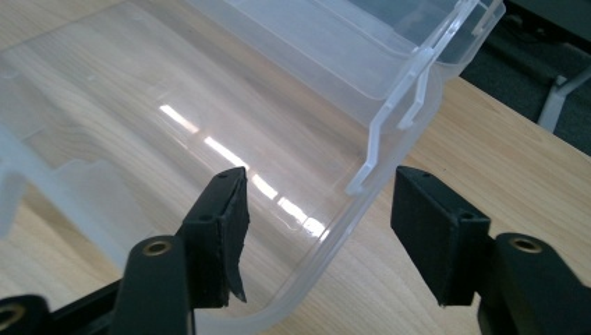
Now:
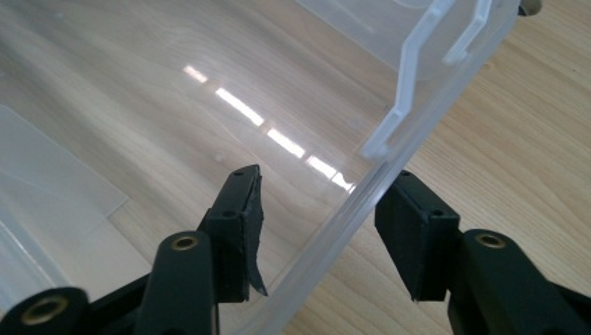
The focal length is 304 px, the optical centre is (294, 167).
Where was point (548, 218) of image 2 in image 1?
[405, 320]
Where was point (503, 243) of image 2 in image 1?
on the gripper
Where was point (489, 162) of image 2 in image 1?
[356, 263]
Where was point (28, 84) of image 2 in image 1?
out of view
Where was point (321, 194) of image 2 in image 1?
hidden
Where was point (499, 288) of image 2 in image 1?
on the gripper
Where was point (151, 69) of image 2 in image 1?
[37, 170]
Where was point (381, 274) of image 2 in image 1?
out of view
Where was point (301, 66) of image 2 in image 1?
[189, 167]
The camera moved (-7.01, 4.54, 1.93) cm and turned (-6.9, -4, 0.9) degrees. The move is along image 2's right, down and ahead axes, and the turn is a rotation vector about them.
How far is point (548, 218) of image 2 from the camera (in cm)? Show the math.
Same point in image 1: (405, 320)
Lens distortion: small
With the camera's turn undone = (405, 320) rotated by (6.9, 4, -0.9) degrees = (425, 278)
Disparity in x = 425 - 548 = -123 px
Pixels from centre = 425 - 294 = 131 px
Depth = (focal length · move right - pixels from centre · move ahead) / disparity = (304 · (-7.01) - 131 · 1.93) / (-123) = (-2131.04 - 252.83) / (-123) = -2383.87 / (-123) = 19.4 cm
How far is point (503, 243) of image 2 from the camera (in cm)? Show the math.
Same point in image 1: it moves with the camera, so can't triangulate
Depth by eye ≈ 6.5 cm
